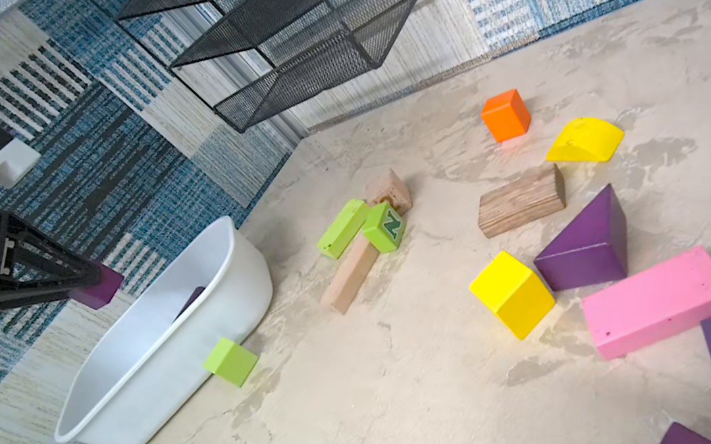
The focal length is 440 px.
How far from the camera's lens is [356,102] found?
74.4cm

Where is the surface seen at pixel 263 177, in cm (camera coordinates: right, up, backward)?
(-15.3, 7.0, -86.8)

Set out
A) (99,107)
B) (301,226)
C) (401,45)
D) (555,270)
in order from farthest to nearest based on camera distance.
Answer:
1. (99,107)
2. (401,45)
3. (301,226)
4. (555,270)

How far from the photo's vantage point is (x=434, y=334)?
0.945 feet

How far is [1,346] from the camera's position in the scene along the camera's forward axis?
0.651m

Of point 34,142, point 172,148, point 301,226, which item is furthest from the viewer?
point 172,148

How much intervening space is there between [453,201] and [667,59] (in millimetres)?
186

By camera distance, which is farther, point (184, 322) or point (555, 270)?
point (184, 322)

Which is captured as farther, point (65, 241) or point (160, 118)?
point (160, 118)

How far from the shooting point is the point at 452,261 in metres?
0.325

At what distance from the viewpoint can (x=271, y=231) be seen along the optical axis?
0.635 m

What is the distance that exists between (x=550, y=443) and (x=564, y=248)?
0.302 ft

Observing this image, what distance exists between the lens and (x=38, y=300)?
423 millimetres

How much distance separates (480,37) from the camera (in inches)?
21.13

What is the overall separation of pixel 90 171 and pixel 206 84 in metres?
0.217

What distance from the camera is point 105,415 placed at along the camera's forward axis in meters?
0.450

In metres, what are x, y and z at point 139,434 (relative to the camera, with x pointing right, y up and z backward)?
(-0.208, -0.199, -0.471)

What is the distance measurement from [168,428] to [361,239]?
0.271 meters

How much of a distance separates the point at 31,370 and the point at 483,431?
2.166 ft

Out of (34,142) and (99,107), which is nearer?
(34,142)

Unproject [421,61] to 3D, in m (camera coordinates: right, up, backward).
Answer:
(0.093, 0.196, -0.614)

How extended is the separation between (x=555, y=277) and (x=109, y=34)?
0.742 meters

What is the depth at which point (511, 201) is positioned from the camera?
0.973 ft
